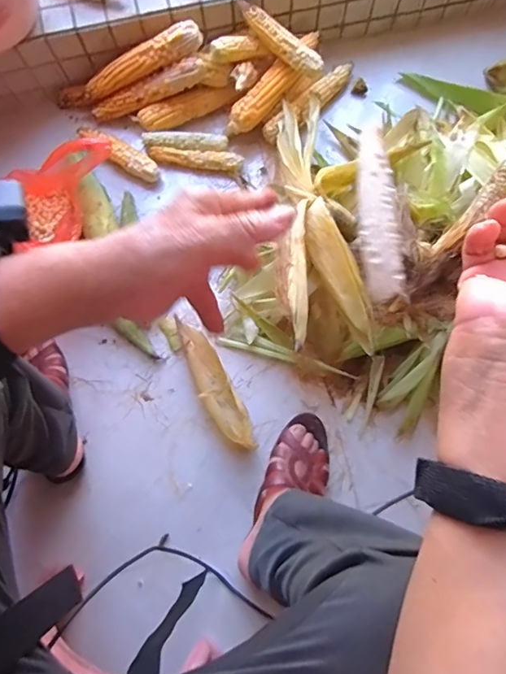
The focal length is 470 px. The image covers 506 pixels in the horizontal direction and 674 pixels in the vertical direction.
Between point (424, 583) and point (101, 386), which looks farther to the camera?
point (101, 386)

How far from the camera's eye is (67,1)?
27.83 inches

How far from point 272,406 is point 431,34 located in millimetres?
783

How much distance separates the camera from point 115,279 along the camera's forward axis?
0.828 feet

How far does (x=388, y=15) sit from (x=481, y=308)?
81.9 centimetres

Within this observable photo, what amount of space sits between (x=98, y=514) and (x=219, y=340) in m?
0.304

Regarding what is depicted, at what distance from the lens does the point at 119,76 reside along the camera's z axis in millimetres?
754

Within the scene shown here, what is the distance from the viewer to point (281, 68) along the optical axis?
748 mm

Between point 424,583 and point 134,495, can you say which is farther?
point 134,495

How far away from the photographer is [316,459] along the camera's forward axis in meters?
0.677

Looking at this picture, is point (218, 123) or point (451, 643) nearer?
point (451, 643)

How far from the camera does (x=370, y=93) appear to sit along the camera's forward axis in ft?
2.732

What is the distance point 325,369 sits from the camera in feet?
2.329

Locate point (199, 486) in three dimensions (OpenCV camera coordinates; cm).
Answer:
(-7.7, 21.6, 69.8)

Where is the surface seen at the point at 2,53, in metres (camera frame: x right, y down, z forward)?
(-0.389, -0.440, 0.702)

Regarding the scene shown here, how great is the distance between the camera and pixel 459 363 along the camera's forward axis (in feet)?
0.784

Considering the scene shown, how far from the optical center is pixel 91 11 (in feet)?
2.314

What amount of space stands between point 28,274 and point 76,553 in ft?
1.846

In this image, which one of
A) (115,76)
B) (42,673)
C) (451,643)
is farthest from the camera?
(115,76)

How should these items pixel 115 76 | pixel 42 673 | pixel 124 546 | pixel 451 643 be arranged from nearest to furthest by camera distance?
pixel 451 643 < pixel 42 673 < pixel 124 546 < pixel 115 76

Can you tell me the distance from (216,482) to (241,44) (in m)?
0.687

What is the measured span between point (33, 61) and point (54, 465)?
2.067 ft

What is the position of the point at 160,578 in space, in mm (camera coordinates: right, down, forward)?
(-129, 336, 679)
